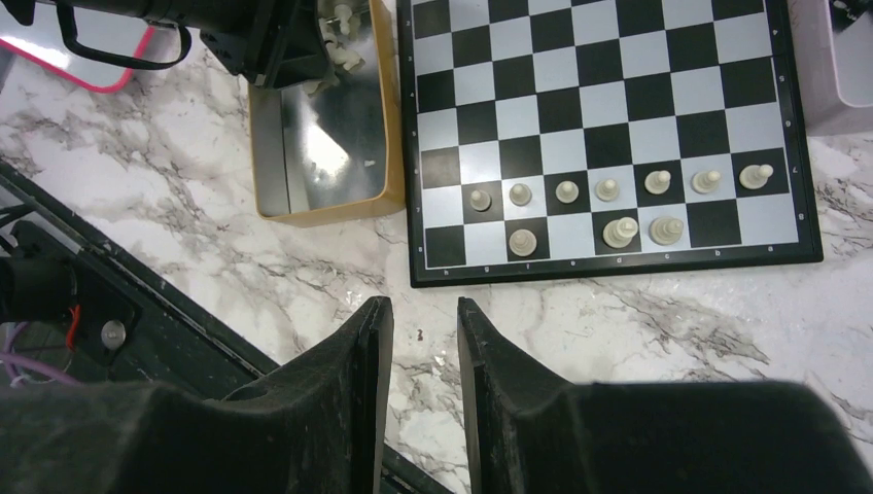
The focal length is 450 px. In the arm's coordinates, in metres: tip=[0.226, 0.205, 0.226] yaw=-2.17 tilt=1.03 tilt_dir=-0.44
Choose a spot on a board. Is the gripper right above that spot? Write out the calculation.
Board: at (583, 92)
Spot straight below the gripper: (503, 308)
Offset right in the picture: about 0.067 m
Offset up in the picture: about 0.159 m
Picture right, in the arm's axes = (cos(yaw), sin(yaw)) = (cos(-2.17), sin(-2.17)) = (-0.564, -0.826)
Picture up, in the arm's axes = (-sin(yaw), cos(yaw)) = (0.826, -0.564)
Move = offset right * picture right + offset up * picture up = 0.067 * (-0.564, -0.826) + 0.159 * (0.826, -0.564) = (0.094, -0.145) m
Goal = tip + move = (0.226, 0.205) + (0.094, -0.145) = (0.320, 0.060) m
Length of the move = sqrt(0.094^2 + (-0.145)^2) = 0.173 m
Lined up (within 0.02 m)? 0.173 >= 0.02, so no
